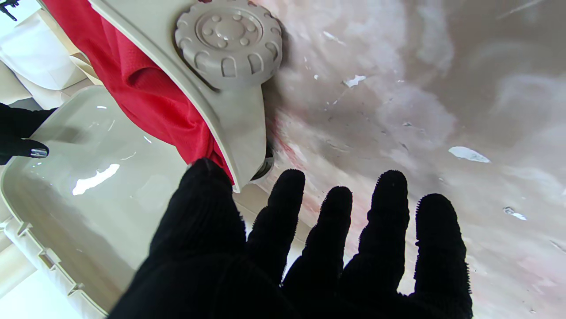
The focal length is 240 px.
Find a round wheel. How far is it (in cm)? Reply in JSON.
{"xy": [228, 41], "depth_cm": 12.9}
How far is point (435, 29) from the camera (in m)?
0.09
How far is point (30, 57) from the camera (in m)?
0.69
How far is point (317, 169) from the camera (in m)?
0.24
